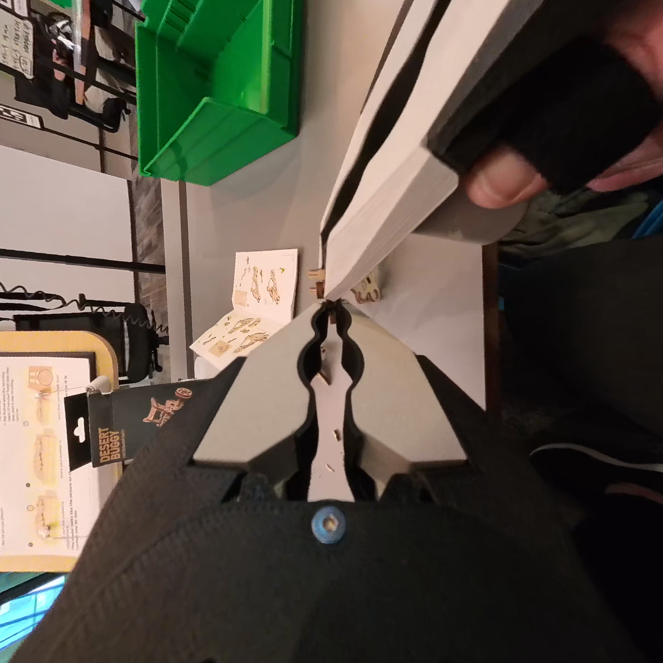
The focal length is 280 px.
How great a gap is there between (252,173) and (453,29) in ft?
1.251

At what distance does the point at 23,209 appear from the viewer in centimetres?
325.3

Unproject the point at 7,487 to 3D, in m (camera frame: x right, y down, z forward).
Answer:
(-0.450, 0.217, 0.386)

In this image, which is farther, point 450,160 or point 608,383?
point 608,383

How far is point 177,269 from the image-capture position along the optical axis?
649 mm

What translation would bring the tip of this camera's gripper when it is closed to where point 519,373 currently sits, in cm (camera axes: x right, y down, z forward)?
(50.8, 12.8, 60.0)

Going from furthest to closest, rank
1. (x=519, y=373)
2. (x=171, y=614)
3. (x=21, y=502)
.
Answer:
1. (x=519, y=373)
2. (x=21, y=502)
3. (x=171, y=614)

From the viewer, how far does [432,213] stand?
9.0 centimetres

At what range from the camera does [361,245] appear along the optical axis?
0.298 ft

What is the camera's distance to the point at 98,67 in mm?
1751

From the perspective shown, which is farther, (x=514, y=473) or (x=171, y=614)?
(x=514, y=473)

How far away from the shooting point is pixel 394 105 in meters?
0.094

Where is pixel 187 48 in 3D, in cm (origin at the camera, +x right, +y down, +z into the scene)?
(-22.3, -43.7, 43.0)

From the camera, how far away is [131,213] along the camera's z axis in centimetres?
405.9

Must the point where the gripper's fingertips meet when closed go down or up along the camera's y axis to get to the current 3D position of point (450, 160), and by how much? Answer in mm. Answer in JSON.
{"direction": "up", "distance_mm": 26}

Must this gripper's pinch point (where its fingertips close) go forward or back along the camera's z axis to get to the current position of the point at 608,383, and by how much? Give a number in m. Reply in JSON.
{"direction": "forward", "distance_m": 0.070}

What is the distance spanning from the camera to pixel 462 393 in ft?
0.264

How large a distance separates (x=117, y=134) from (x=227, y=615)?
610.7cm

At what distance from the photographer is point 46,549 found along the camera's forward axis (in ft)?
1.283

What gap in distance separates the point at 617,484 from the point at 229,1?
3.264ft

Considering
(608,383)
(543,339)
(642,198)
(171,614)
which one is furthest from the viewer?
(642,198)

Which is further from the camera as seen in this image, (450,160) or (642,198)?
(642,198)

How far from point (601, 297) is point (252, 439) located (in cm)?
28.2

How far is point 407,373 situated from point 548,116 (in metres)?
0.071

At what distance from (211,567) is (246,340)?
31.8 cm

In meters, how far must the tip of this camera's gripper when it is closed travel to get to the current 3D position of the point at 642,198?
0.730

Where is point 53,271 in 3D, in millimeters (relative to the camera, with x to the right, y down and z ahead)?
(-3364, -724, 3360)
